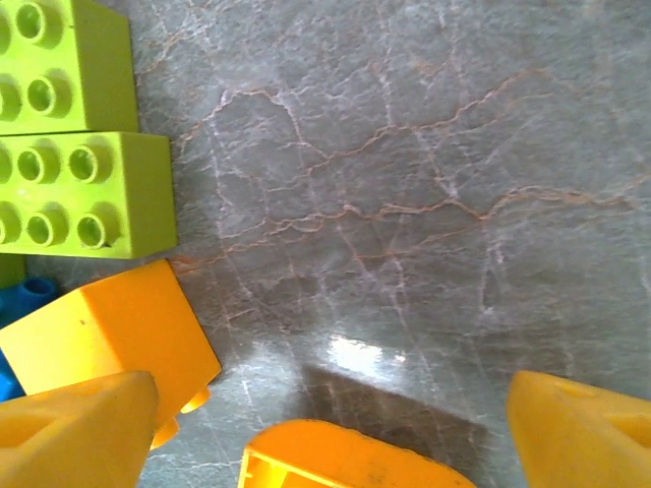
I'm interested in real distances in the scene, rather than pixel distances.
direct distance the point at (103,383)–the point at (101,422): 0.01 metres
direct distance the point at (67,34)–the point at (94,287): 0.06 metres
direct distance the point at (316,467)–the point at (521,359): 0.06 metres
depth reading for the point at (175,81): 0.11 metres
the point at (103,383) z-depth: 0.08 metres
